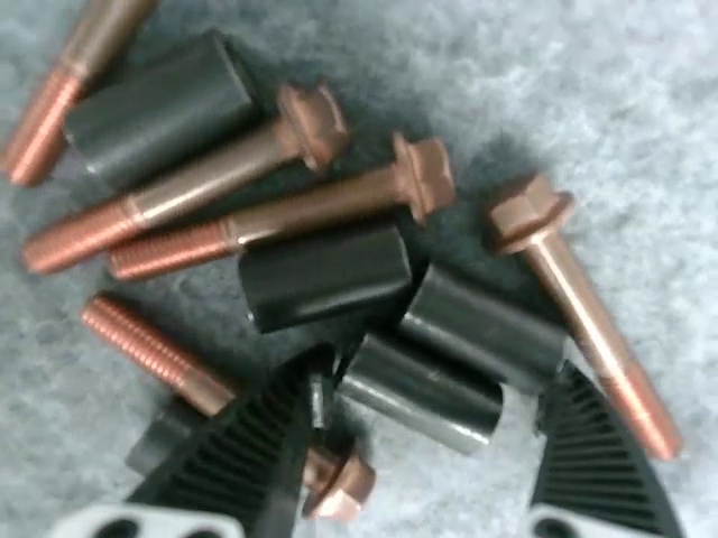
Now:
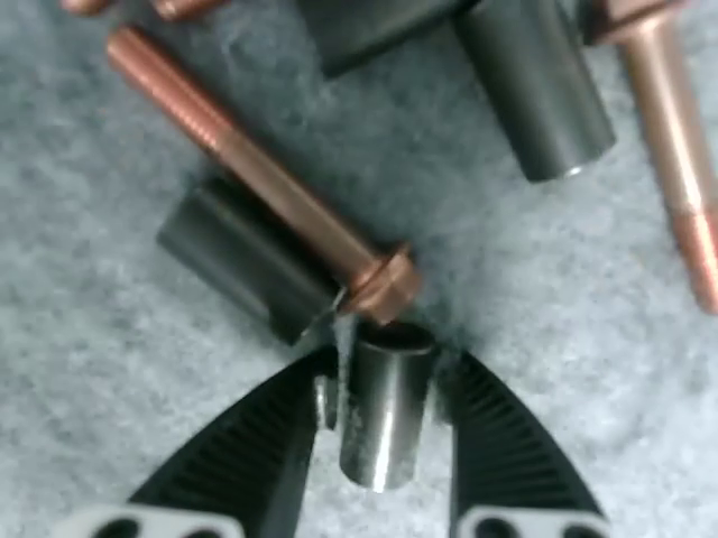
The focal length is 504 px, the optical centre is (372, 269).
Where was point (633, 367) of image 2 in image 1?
hidden
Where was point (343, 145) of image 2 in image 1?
[289, 349]
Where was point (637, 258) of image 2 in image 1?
hidden
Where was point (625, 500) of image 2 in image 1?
out of view
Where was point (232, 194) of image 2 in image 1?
[190, 413]
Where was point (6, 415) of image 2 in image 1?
out of view
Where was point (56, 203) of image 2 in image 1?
[42, 429]
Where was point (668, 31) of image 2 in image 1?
[554, 237]
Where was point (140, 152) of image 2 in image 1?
[111, 378]
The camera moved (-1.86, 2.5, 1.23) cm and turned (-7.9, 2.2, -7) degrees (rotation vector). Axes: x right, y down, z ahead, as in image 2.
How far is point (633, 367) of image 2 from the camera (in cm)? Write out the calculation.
In image 1: hidden, so can't triangulate
Depth by eye ≈ 11.9 cm
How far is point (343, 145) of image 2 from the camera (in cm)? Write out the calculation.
In image 1: (289, 349)
Lens distortion: small
With the camera's turn undone = (289, 349) rotated by (7.9, -2.2, 7) degrees = (265, 268)
Shift in y = 268 - 145 = 123 px
Pixels from centre = 268 - 269 = -1 px
Depth = (focal length · move down - pixels from centre · move ahead) / shift = (504 · 2.5 - (-1) · 1.23) / 123 = (1260 - (-1.23)) / 123 = 1261.23 / 123 = 10.3 cm
